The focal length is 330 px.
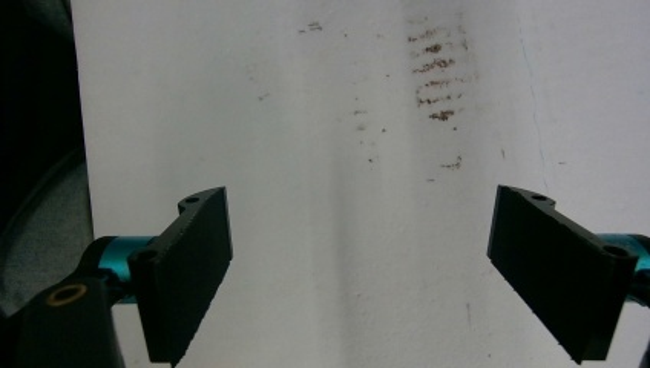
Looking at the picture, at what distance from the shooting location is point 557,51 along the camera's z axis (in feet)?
0.731

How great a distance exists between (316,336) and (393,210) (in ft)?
0.315

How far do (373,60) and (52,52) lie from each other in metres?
0.290

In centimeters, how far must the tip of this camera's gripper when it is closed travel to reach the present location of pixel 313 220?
11.0

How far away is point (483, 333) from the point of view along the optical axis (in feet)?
0.708

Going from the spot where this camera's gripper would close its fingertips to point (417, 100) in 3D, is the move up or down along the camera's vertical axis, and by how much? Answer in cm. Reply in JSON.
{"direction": "up", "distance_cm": 6.2}

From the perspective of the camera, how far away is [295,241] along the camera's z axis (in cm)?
21.9

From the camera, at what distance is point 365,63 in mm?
223

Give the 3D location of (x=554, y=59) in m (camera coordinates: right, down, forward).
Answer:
(0.155, -0.084, 0.223)

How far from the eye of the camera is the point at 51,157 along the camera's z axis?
0.951ft

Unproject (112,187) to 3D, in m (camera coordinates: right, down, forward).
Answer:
(-0.141, 0.003, 0.221)

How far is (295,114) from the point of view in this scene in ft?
0.730

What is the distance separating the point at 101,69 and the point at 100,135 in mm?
45

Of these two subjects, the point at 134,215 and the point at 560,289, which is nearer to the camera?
the point at 560,289

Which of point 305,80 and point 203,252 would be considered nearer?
point 203,252

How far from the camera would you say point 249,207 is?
0.220 m

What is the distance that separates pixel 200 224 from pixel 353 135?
0.153 metres

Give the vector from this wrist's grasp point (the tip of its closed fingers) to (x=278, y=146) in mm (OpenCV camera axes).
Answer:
(-40, -31, 109)

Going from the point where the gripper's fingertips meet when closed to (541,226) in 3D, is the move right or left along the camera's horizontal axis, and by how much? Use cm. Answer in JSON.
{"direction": "right", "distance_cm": 4.5}

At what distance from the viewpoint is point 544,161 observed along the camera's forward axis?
22.0 cm

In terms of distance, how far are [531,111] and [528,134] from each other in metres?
0.016

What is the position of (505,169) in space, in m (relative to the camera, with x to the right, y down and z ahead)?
(0.120, -0.009, 0.220)

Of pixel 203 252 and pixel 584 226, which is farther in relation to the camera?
pixel 584 226

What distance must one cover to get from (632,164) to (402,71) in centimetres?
16.5

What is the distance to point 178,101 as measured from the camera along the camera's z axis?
0.223m
